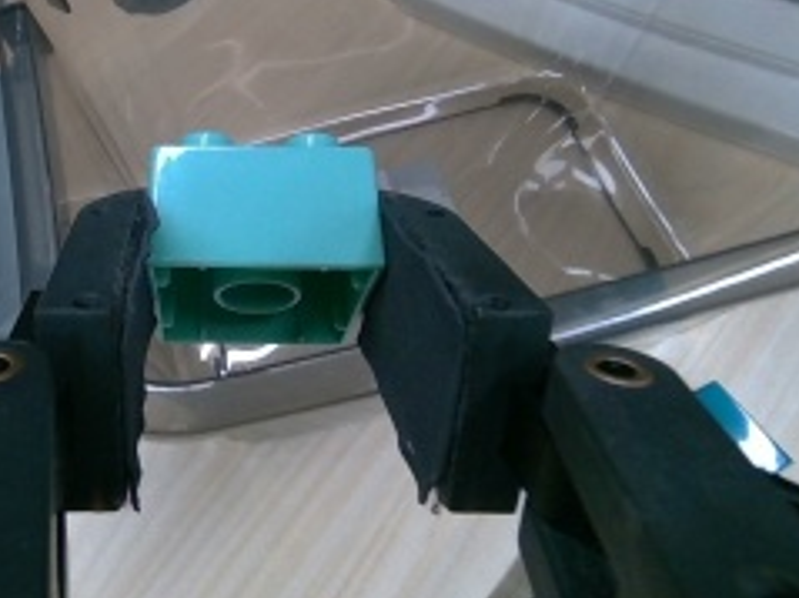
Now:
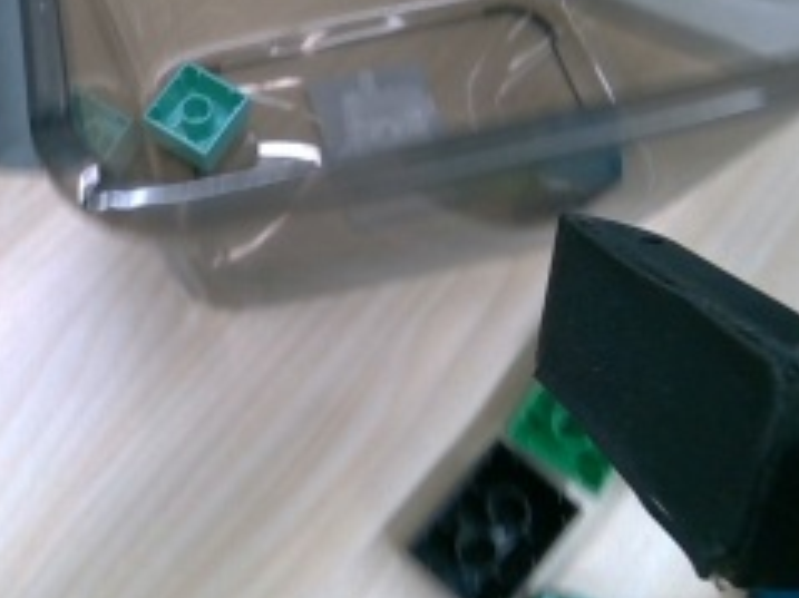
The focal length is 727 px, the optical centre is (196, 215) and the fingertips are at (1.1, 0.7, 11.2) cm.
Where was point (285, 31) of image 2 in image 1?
[291, 130]
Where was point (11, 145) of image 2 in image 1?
[3, 319]
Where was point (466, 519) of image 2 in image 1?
out of view
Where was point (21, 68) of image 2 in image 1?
[11, 221]
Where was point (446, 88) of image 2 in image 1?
[465, 186]
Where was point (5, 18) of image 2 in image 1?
out of view
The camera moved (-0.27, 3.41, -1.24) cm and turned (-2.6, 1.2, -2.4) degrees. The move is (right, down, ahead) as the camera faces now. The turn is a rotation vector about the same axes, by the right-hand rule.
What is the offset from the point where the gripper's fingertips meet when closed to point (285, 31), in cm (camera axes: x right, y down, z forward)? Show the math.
Match in image 1: (291, 130)
Lens distortion: small
With the camera's turn undone = (291, 130) rotated by (2.6, -1.2, 2.4) degrees = (280, 100)
Shift in y = 100 − 31 = 69 px
Pixels from centre = 100 − 215 = -115 px
Depth = (focal length × move down − pixels from centre × move ahead) / shift = (727 × 3.41 − (-115) × (-1.24)) / 69 = (2479.07 − 142.6) / 69 = 2336.47 / 69 = 33.9 cm
Right of the camera = (x − centre x) × depth / focal length = (285 − 196) × 33.9 / 727 = 4.2 cm
Down from the camera = (y − centre y) × depth / focal length = (31 − 215) × 33.9 / 727 = -8.6 cm
Offset = (right, down, depth) − fingertips = (4.2, -8.6, 33.9) − (1.1, 0.7, 11.2) = (3.1, -9.3, 22.7) cm
Between the fingers? no
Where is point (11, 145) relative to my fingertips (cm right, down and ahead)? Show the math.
Match in image 1: (3, 319)
Lens distortion: small
With the camera's turn undone = (3, 319) rotated by (2.6, -1.2, 2.4) degrees = (-16, 278)
Shift in y = 278 − 145 = 133 px
Pixels from centre = 278 − 215 = 63 px
Depth = (focal length × move down − pixels from centre × move ahead) / shift = (727 × 3.41 − 63 × (-1.24)) / 133 = (2479.07 − (-78.12)) / 133 = 2557.19 / 133 = 19.2 cm
Right of the camera = (x − centre x) × depth / focal length = (11 − 196) × 19.2 / 727 = -4.9 cm
Down from the camera = (y − centre y) × depth / focal length = (145 − 215) × 19.2 / 727 = -1.8 cm
Offset = (right, down, depth) − fingertips = (-4.9, -1.8, 19.2) − (1.1, 0.7, 11.2) = (-6.0, -2.5, 8.0) cm
Between the fingers? no
